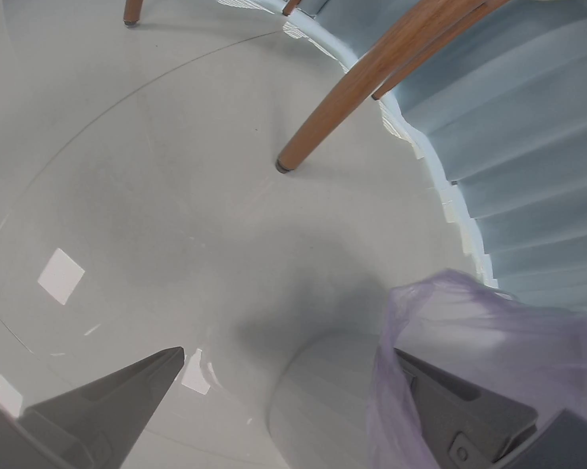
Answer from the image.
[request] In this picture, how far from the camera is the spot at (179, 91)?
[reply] ~21.5cm.
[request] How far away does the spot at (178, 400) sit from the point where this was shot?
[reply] ~14.0cm.
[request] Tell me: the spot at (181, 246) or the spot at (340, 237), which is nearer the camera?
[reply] The spot at (181, 246).
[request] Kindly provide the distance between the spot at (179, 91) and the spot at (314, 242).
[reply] ~26.6cm.
